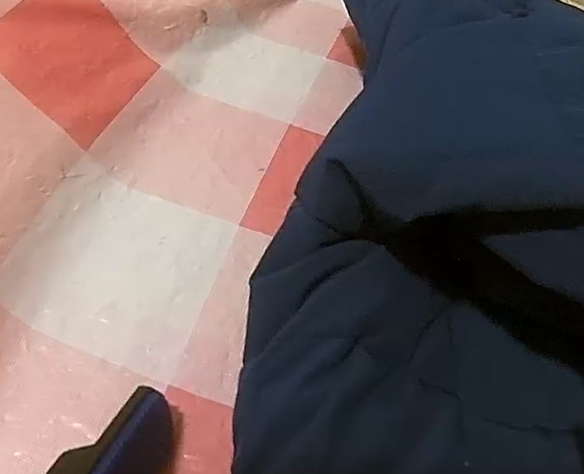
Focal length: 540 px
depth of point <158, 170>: 172 mm.
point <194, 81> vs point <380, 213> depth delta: 73 mm.
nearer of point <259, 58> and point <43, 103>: Point <43, 103>.
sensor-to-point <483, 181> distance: 117 mm.
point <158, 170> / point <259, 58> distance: 79 mm.
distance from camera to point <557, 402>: 129 mm.
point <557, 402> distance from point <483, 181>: 66 mm.
